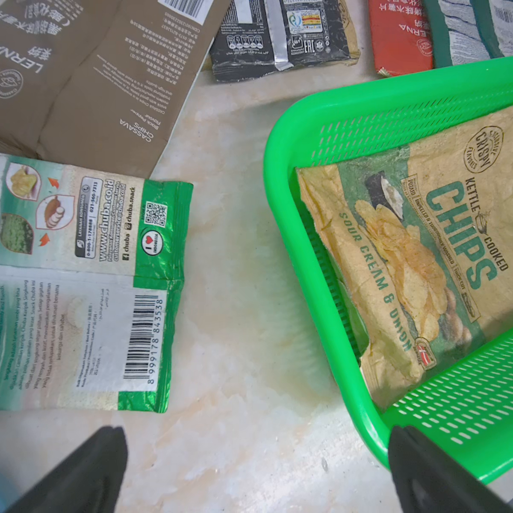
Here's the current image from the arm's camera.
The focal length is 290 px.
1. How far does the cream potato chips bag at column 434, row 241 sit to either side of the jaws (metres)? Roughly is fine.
0.18 m to the right
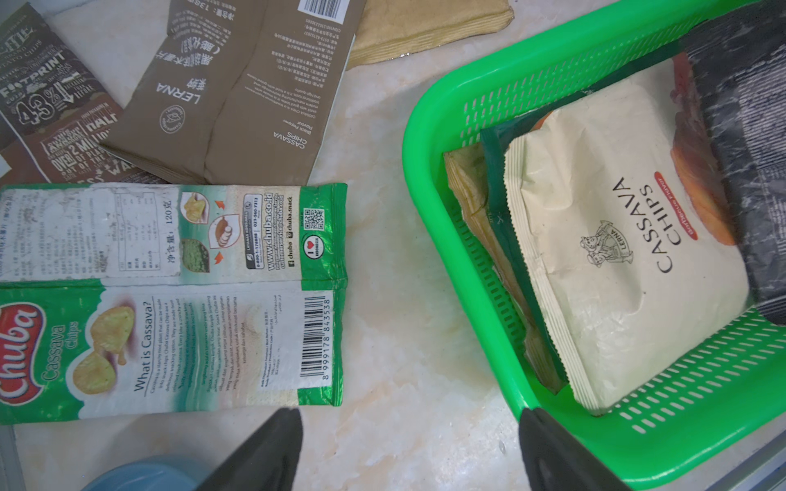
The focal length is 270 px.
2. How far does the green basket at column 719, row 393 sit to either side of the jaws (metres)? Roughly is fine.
0.20 m to the right
